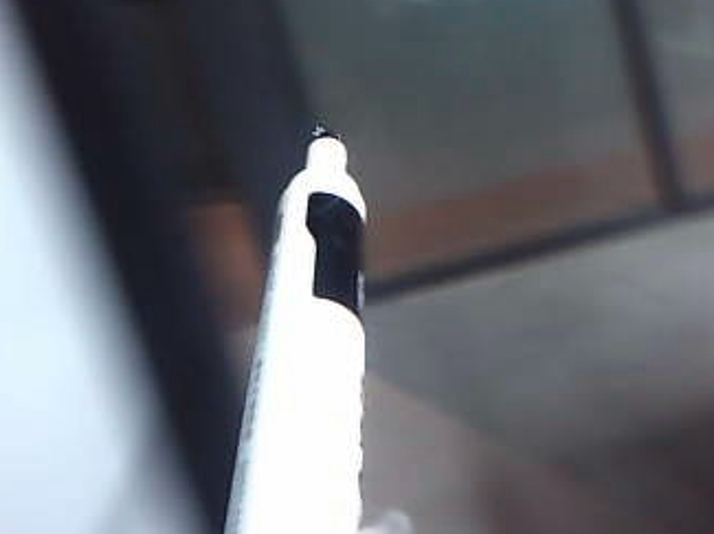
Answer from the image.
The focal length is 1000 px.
Quick one: depth of the spot at 179,315? -> About 0.29 m
Is the camera more than 0.08 m away from the marker pen at pixel 302,405? -> Yes
Between the spot at 449,429 and the marker pen at pixel 302,405, what's the distance? -> About 2.14 m
